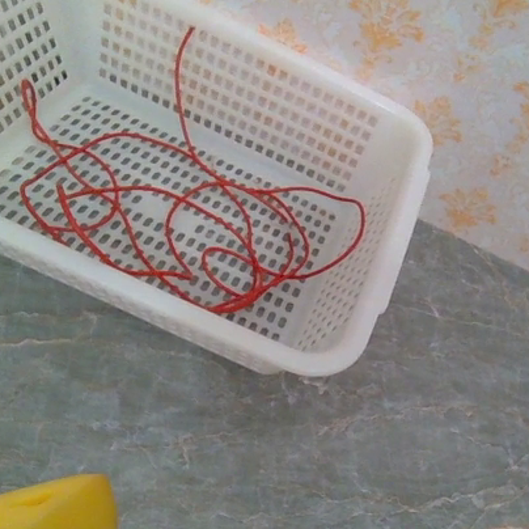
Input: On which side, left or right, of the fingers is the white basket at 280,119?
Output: From what I can see, left.
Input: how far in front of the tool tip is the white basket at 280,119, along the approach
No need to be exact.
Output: It's 0.41 m.
